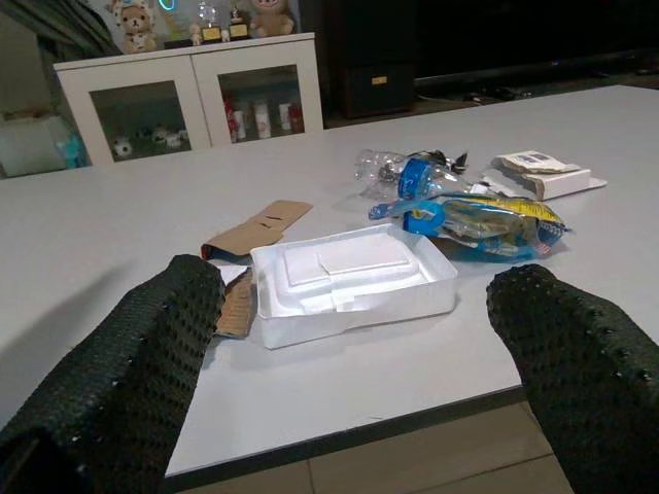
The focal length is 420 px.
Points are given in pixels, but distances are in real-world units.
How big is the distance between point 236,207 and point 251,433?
337 millimetres

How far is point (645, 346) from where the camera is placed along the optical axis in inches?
2.53

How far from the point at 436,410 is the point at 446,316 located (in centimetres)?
8.6

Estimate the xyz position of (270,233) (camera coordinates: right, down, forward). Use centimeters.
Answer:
(-6.1, -1.1, 43.8)

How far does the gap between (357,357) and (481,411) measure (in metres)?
0.08

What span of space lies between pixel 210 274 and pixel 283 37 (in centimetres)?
122.9

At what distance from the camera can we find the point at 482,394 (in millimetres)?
233

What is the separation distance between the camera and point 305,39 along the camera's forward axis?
3.857 feet

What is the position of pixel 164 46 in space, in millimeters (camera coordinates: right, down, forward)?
(-529, -635, 1338)

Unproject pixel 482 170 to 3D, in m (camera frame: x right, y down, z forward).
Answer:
(0.202, -0.097, 0.548)

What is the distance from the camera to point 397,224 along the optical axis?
364 millimetres

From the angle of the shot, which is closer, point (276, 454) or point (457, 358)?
point (276, 454)

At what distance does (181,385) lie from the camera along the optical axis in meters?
0.08

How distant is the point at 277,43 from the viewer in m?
1.17

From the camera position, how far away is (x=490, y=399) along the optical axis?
0.23 meters

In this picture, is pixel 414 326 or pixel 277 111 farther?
pixel 277 111

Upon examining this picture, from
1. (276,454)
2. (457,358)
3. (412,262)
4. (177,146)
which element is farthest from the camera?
(177,146)

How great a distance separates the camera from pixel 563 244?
0.36m

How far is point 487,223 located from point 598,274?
9.0 centimetres

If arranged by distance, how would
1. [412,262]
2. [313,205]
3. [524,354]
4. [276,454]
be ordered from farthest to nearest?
[313,205] > [412,262] > [276,454] > [524,354]

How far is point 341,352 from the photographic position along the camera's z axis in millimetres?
280

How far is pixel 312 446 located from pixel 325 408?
23mm

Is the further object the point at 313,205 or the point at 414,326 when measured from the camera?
the point at 313,205
